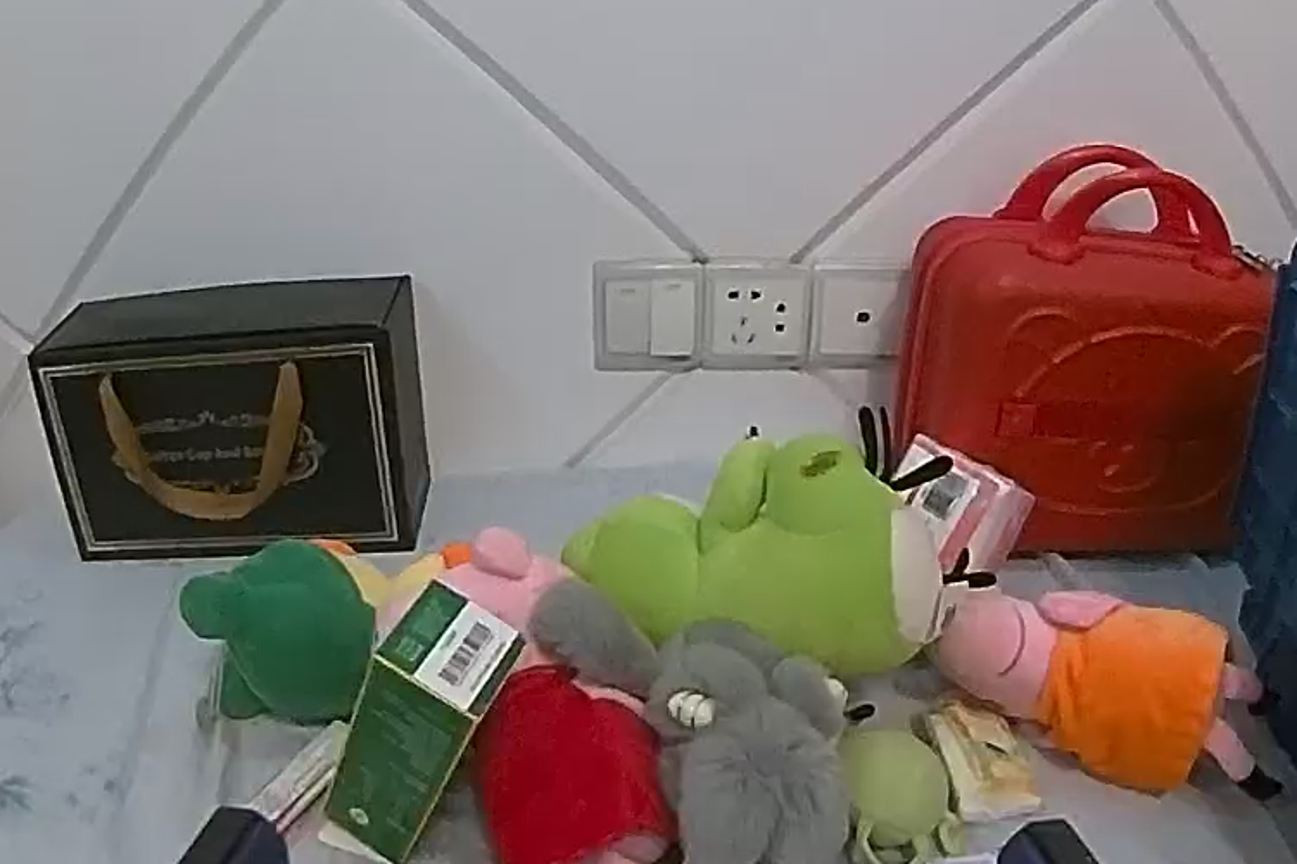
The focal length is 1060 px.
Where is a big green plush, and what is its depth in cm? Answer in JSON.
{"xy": [778, 557], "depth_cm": 51.0}
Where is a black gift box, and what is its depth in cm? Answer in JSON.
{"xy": [230, 415], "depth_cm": 65.9}
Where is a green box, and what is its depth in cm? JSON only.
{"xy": [422, 721], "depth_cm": 47.7}
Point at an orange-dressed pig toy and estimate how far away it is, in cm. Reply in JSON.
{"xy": [1111, 678], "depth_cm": 52.4}
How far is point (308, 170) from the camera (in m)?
0.694
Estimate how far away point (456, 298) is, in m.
0.763
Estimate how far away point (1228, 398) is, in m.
0.667
